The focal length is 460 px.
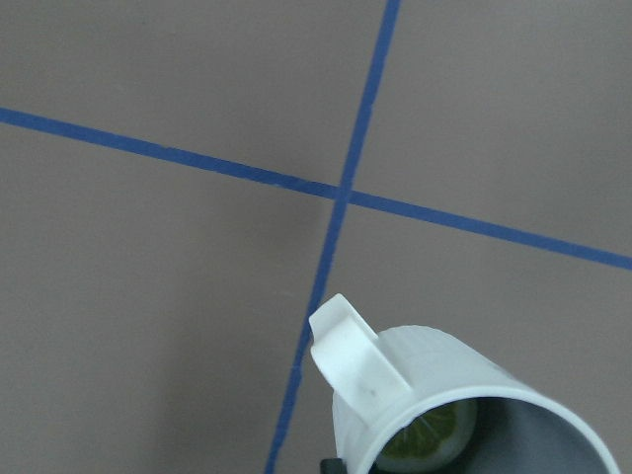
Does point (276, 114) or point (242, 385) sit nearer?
point (276, 114)

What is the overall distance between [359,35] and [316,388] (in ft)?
0.876

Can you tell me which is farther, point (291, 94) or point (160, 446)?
point (160, 446)

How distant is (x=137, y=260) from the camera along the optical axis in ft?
1.099

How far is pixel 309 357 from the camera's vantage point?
0.356 meters

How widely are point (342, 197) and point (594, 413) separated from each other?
0.929 ft

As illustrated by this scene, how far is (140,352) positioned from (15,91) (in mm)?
202

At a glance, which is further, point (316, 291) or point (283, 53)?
point (316, 291)

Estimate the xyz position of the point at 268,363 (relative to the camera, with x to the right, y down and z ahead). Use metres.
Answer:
(-0.037, 0.096, 0.354)

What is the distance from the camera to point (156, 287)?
339mm

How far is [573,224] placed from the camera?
36.2cm

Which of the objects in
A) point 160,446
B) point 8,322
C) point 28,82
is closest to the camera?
point 28,82

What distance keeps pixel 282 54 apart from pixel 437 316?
22.9 cm

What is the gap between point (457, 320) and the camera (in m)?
0.364

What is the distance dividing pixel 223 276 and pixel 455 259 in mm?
178

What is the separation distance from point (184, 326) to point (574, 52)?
357 millimetres

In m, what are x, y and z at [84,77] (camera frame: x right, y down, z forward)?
(-0.159, -0.112, 0.315)

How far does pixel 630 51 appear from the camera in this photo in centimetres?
34.7

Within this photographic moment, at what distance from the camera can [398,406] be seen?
14.5 cm

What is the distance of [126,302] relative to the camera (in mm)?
338

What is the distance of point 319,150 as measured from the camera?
0.336 meters

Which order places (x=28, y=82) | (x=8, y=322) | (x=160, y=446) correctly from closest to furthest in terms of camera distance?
(x=28, y=82), (x=8, y=322), (x=160, y=446)

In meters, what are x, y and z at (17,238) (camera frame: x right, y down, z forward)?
(-0.212, -0.001, 0.325)
